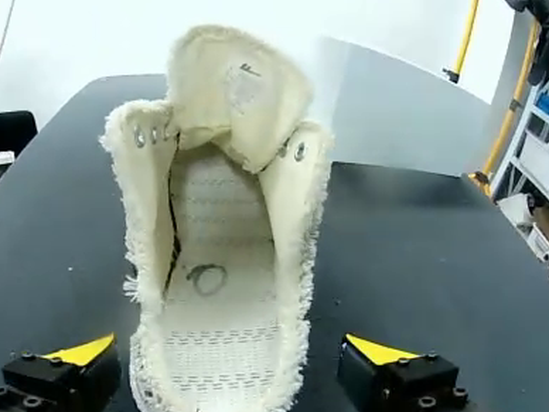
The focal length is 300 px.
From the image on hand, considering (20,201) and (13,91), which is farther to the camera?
(13,91)

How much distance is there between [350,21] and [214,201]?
153.8 centimetres

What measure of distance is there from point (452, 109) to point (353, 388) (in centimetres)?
39.3

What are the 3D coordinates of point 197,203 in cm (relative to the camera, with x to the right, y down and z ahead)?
(-5.8, -0.3, 22.1)

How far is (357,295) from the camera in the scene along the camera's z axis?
0.192 m

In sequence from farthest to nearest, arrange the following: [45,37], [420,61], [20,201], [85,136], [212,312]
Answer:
1. [420,61]
2. [45,37]
3. [85,136]
4. [20,201]
5. [212,312]

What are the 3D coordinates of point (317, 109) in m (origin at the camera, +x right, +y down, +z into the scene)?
(0.054, -0.116, 0.344)

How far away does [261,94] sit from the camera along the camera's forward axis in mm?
168

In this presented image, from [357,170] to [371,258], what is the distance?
149 millimetres

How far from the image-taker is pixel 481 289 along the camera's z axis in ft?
0.733

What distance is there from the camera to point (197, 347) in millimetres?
127

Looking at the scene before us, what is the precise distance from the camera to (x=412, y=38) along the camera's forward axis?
4.565ft

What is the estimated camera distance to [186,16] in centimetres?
117.9

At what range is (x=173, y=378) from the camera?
11.0cm

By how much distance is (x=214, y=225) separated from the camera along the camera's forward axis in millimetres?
204

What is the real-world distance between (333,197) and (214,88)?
160mm

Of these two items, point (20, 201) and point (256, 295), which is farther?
point (20, 201)

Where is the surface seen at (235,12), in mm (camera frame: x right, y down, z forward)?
(-152, -951, 1221)

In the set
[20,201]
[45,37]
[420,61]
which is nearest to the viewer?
[20,201]

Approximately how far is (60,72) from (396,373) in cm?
172.3

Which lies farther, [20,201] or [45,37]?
[45,37]

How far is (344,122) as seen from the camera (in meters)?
0.322

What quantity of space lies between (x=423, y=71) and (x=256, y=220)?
0.275 metres
